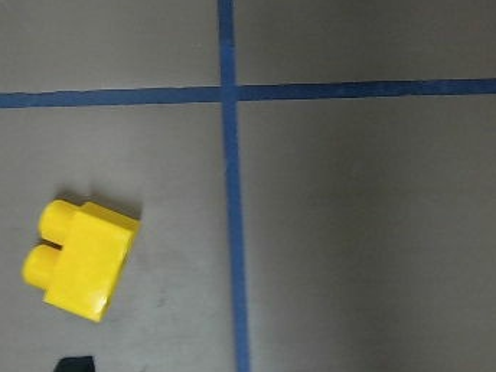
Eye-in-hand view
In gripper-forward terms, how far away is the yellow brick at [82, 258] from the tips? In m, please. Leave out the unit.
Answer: 0.248
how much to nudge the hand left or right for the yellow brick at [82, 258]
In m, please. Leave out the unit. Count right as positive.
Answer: -0.120
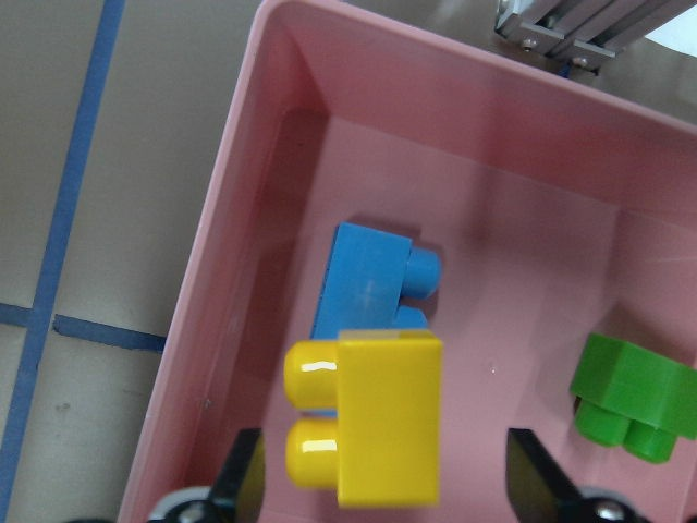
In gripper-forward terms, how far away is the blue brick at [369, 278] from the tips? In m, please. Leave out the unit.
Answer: 0.096
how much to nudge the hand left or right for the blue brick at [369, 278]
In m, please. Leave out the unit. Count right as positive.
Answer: -0.004
